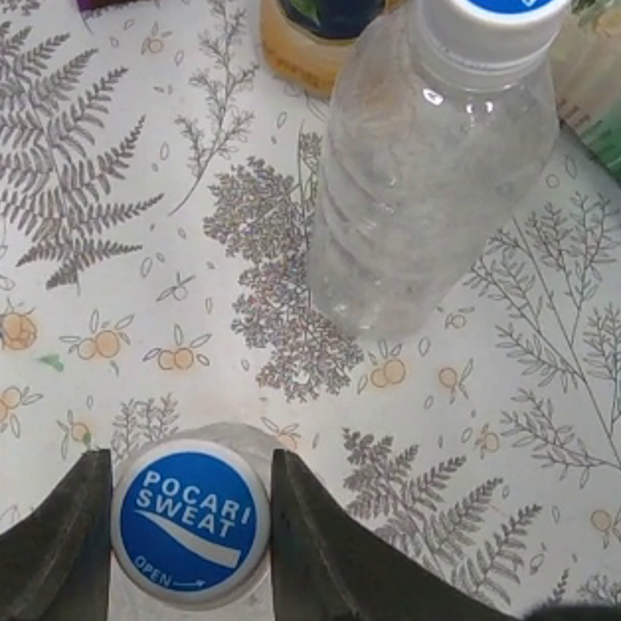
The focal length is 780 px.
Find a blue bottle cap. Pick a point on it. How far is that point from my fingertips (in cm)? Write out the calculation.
Where the fingertips would meet: at (195, 470), depth ≈ 14.9 cm
Blue bottle cap: at (190, 501), depth ≈ 13.3 cm
Ahead = object depth - fingertip depth = 13.3 - 14.9 = -1.6 cm
Right of the fingertips ≈ -0.1 cm
Down from the fingertips ≈ 0.3 cm
Distance = √(ahead² + right² + down²) = √((-1.6)² + (-0.1)² + 0.3²) = 1.6 cm
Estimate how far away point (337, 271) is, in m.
0.29
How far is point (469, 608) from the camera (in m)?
0.08
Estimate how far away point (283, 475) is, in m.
0.13
